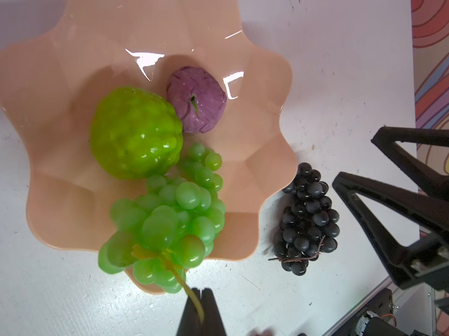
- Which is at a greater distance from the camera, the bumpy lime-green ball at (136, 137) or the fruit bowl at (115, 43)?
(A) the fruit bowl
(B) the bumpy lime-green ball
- A
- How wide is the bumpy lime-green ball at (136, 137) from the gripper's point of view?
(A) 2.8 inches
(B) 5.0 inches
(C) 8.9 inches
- A
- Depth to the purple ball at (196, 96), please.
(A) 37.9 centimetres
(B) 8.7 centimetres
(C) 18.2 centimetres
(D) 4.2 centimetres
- C
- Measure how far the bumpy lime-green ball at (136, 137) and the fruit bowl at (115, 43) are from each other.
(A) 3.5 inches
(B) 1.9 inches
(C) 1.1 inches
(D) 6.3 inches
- A
